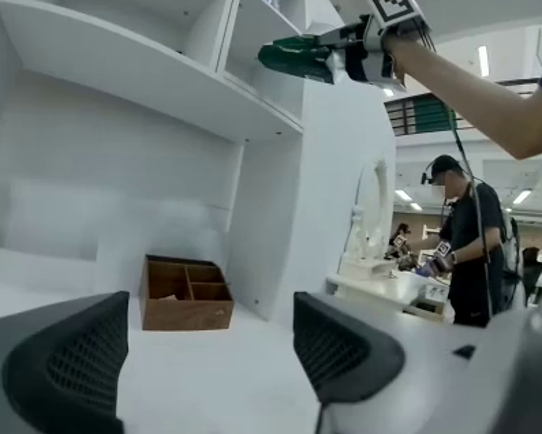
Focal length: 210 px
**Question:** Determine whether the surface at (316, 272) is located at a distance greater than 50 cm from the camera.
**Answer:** yes

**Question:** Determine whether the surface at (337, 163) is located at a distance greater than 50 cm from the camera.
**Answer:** yes

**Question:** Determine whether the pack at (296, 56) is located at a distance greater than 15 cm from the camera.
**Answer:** yes

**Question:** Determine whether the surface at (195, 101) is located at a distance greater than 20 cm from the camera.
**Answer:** yes

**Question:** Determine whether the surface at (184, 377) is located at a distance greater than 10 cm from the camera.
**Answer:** yes

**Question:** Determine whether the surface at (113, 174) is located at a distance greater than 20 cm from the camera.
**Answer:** yes

